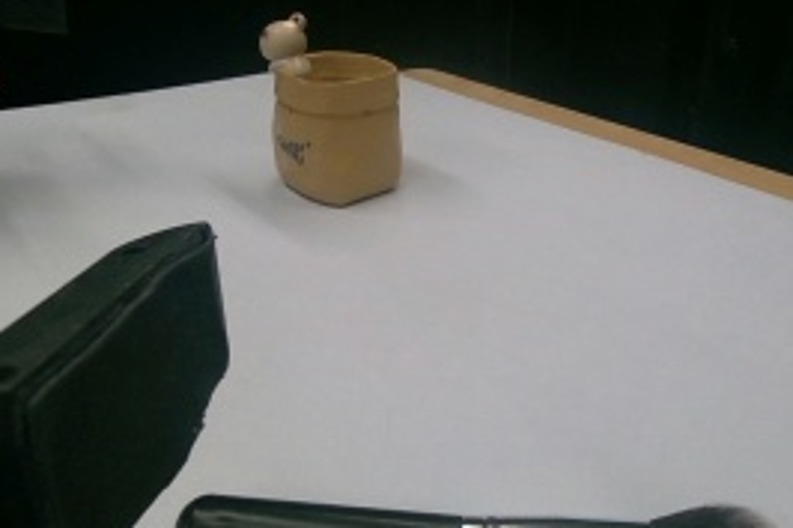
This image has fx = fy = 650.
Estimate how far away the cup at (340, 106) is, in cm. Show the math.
Physical size: about 7.3 cm
Opposite edges: (275, 115), (396, 99)
Size in pixels = sqrt((396 - 275)^2 + (115 - 99)^2) = 122 px
Depth = focal length * physical size / size in pixels = 650 * 7.3 / 122 = 38.9 cm
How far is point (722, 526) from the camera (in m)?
0.169
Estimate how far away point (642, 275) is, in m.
0.332
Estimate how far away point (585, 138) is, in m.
0.525
